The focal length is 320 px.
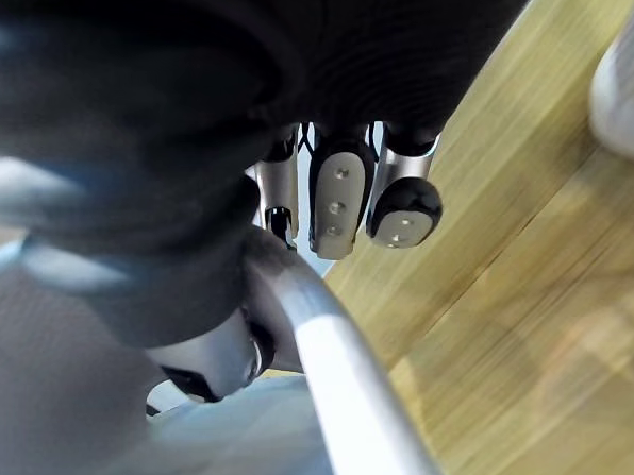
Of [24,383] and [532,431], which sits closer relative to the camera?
[24,383]

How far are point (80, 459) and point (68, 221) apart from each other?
6.4cm

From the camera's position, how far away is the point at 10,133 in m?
0.038

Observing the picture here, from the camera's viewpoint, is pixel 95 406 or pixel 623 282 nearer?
pixel 95 406

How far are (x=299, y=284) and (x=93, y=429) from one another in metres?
0.062

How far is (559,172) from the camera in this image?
6.54 inches

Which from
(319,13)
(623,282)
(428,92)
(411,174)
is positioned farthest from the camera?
(623,282)

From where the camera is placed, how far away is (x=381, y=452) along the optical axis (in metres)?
0.044

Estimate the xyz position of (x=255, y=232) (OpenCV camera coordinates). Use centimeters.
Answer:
(-1.6, -0.1, 8.3)

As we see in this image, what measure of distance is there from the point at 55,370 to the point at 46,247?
0.115 feet

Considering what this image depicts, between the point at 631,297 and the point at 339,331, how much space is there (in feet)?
0.414

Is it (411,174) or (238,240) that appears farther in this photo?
(411,174)

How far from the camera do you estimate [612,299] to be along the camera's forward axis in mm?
124

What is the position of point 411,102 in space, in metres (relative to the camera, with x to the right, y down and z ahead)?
(0.020, -0.029, 0.070)

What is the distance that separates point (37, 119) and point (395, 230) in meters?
0.096

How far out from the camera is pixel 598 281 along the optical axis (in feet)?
0.429

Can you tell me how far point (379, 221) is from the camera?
0.109 metres

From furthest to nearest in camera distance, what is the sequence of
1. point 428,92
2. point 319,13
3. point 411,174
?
point 411,174 → point 428,92 → point 319,13

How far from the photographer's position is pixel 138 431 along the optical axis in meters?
0.083

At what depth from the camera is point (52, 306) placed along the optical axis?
0.061 meters

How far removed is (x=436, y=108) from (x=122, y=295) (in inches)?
2.92

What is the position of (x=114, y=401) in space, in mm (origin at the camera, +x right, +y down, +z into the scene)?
(-50, 40, 76)

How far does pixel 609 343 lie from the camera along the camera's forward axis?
11.9cm
